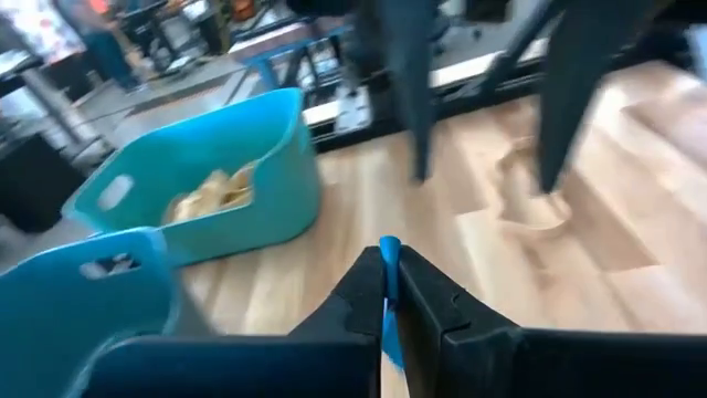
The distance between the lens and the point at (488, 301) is 28.9 cm.
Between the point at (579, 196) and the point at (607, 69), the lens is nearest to the point at (607, 69).
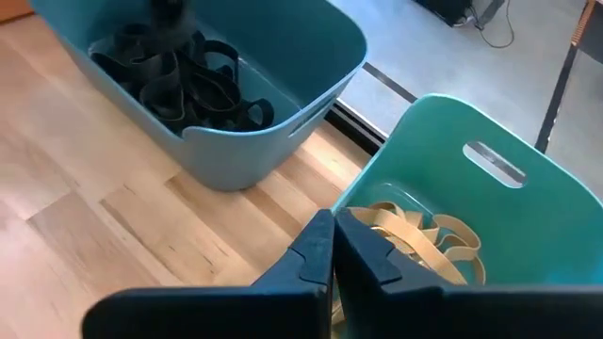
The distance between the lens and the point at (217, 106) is 30.3 cm.
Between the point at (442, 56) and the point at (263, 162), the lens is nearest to the point at (263, 162).
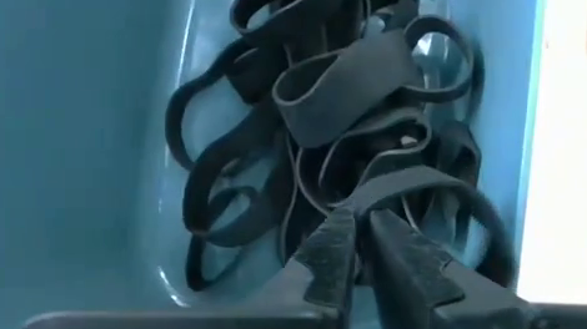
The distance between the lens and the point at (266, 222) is 17.5 cm.
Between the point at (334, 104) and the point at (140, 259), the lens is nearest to the point at (334, 104).
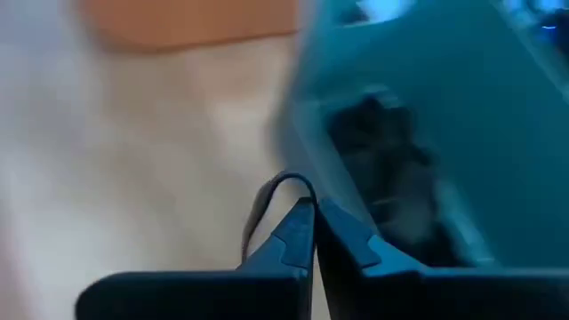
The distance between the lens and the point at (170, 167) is 19.1 cm.
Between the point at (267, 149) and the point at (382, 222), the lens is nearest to the point at (382, 222).
